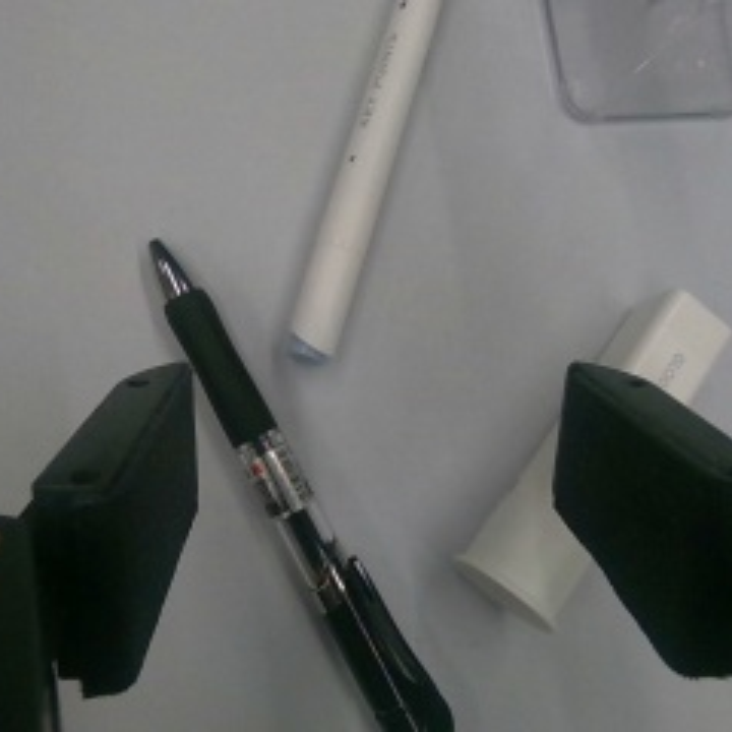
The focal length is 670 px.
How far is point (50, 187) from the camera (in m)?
0.166
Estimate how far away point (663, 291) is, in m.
0.187
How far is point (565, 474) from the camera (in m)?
0.100
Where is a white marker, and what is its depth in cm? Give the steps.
Location: (364, 181)
Endpoints: (340, 168), (386, 183)
Size in pixels = sqrt((386 - 340)^2 + (183 - 168)^2) = 48 px
Physical size ≈ 1.2 cm
Distance = focal length * physical size / size in pixels = 670 * 1.2 / 48 = 16.8 cm
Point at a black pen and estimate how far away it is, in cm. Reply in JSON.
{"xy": [288, 489], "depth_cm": 15.3}
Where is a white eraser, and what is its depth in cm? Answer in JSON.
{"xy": [529, 550], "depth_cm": 14.5}
